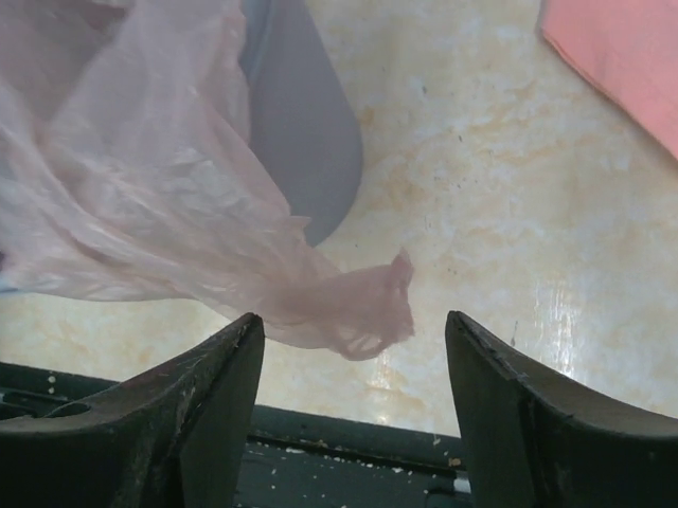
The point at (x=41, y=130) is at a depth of 0.151 m.
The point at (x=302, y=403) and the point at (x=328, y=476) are 0.067 m apart.
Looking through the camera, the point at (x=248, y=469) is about 0.428 m away.
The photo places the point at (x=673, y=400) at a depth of 0.339 m.
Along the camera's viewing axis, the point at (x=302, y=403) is 0.422 m out.
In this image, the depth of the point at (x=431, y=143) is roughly 0.406 m.
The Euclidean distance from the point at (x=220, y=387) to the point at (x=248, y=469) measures 0.370 m.
